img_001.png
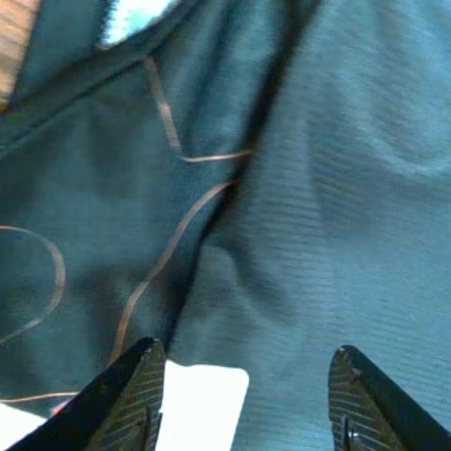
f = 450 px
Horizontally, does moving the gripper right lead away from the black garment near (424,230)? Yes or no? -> No
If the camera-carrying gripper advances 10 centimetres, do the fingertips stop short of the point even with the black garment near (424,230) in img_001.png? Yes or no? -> No
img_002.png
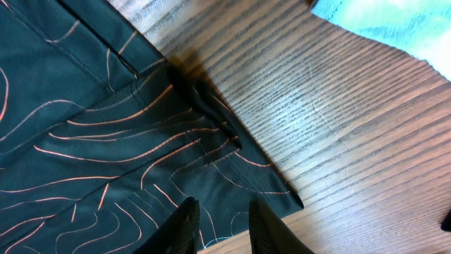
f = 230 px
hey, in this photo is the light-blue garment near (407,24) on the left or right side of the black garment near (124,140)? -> Right
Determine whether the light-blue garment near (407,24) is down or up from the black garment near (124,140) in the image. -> Up
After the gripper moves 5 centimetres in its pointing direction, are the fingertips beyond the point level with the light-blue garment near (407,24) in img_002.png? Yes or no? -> Yes
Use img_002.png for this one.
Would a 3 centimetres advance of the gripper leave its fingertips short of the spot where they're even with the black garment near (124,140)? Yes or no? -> Yes
